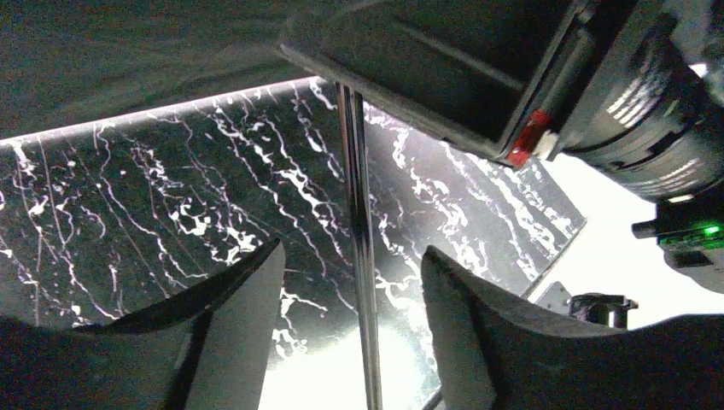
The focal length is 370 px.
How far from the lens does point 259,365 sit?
0.121m

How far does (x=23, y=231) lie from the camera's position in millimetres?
354

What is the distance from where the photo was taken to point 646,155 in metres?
0.160

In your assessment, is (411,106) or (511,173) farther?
(511,173)

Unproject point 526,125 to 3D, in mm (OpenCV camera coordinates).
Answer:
(58, -28, 126)

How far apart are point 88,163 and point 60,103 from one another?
79mm

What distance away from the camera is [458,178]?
56.4cm

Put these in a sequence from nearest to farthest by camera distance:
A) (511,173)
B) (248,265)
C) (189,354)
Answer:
(189,354) → (248,265) → (511,173)

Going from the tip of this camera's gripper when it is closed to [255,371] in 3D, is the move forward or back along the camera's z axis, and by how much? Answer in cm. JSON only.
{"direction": "back", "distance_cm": 3.3}

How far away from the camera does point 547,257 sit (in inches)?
22.58

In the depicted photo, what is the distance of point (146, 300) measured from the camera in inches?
14.57

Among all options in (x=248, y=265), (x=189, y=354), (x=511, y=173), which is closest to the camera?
(x=189, y=354)

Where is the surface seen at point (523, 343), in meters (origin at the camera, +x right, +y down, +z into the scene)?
(0.028, 0.022, 0.061)

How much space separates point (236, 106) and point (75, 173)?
194 millimetres

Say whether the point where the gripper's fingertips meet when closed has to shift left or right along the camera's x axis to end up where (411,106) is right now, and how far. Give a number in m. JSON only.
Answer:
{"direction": "right", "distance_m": 0.021}

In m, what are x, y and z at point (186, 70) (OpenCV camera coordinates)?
(-0.213, -0.174, 0.462)

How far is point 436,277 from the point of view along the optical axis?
4.93 inches

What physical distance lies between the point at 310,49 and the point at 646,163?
0.510 ft

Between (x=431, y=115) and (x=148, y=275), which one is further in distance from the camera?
(x=148, y=275)

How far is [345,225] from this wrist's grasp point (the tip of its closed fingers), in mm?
324

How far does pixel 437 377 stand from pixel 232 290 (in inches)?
16.47

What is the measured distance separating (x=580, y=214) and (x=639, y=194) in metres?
0.501

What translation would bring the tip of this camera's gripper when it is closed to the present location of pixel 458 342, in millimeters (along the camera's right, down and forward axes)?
(30, 18, -50)

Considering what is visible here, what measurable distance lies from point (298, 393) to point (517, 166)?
352mm

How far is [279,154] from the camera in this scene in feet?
1.561

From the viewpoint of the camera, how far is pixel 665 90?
142mm

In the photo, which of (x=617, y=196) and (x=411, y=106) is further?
(x=617, y=196)
